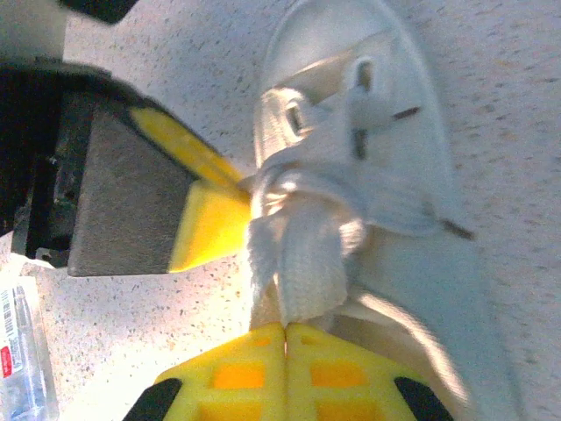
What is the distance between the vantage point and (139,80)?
0.280 metres

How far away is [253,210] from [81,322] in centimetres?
23.2

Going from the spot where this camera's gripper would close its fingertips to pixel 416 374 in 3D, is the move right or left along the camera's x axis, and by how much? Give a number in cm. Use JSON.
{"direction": "right", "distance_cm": 2.4}

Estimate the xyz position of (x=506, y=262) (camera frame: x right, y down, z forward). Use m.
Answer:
(0.107, 0.023, 0.162)

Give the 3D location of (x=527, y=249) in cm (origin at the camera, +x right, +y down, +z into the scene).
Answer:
(11.5, 1.7, 15.9)

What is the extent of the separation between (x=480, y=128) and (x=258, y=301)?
0.506ft

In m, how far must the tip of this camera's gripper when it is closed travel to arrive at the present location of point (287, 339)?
0.014

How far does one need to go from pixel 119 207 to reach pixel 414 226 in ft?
0.304

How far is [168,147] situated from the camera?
0.114 m

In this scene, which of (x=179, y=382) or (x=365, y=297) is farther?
(x=365, y=297)

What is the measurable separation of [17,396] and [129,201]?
0.276 meters

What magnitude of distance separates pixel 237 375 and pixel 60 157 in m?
0.088

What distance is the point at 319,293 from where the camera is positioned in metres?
0.087

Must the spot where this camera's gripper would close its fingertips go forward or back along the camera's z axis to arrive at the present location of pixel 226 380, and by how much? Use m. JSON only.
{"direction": "back", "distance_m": 0.021}

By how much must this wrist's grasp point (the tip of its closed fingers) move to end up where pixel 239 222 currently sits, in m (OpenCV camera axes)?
(-0.017, -0.032, 0.031)

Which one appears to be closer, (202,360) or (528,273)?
(202,360)

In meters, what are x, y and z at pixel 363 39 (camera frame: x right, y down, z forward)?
(0.036, -0.077, 0.150)

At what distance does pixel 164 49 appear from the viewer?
0.894 ft

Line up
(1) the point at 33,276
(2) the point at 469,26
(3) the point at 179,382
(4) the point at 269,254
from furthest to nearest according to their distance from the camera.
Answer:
(1) the point at 33,276
(2) the point at 469,26
(4) the point at 269,254
(3) the point at 179,382

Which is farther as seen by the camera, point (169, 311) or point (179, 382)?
point (169, 311)

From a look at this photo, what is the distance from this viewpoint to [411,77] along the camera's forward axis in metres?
0.145

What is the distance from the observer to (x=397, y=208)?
0.106 metres

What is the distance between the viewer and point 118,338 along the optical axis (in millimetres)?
257

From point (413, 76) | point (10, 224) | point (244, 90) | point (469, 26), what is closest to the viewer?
point (10, 224)

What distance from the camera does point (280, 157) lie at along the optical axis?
0.364ft

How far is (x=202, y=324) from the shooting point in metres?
0.227
